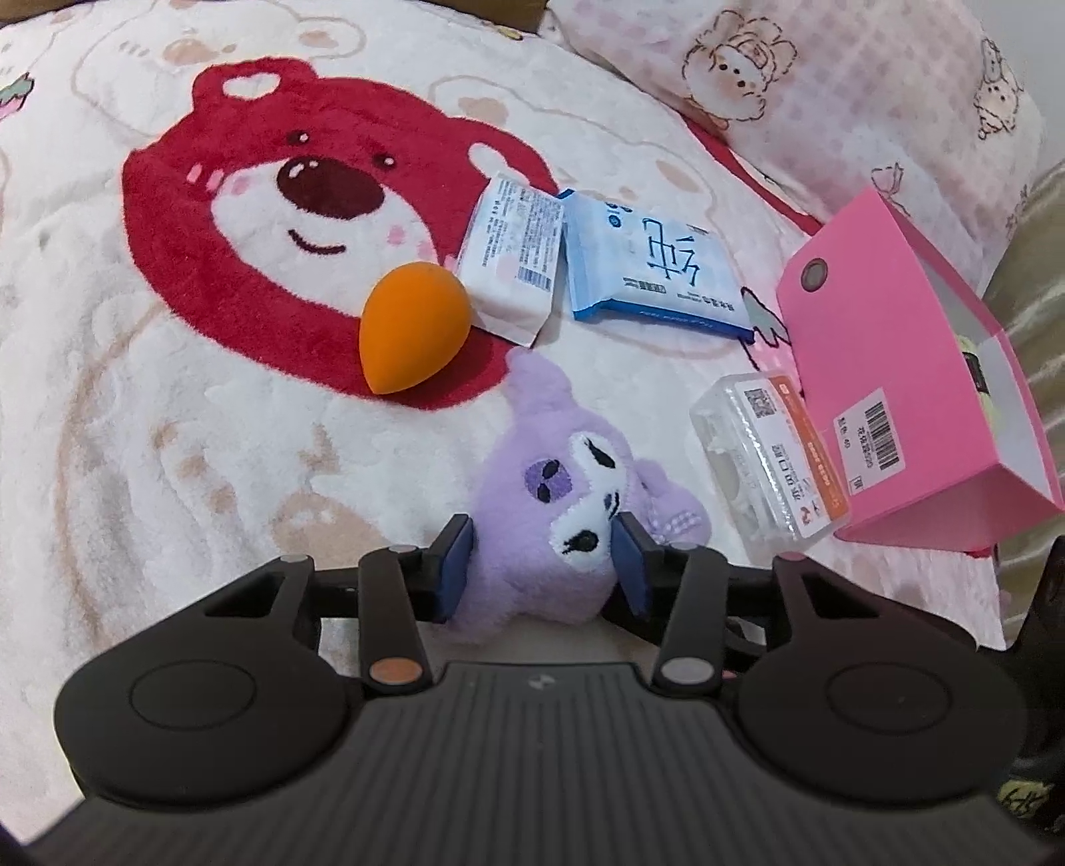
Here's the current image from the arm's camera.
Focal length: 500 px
Query: If this picture were projected onto a screen, which side would the pink box @ x=940, y=470 be on for the audience in front: right or left?
Result: right
Query: Using top-left origin pixel coordinates, which of the purple plush or the orange sponge has the minimum vertical coordinate?
Result: the orange sponge
Query: A helper must lay a rope straight from the camera to one object. Which requires the longest rope, the white packet @ x=508, y=260 or the purple plush?
Result: the white packet
Query: Moving sideways, through which edge could the pink box @ x=940, y=470 leave the frame only after the longer trip: right or left?
Result: left
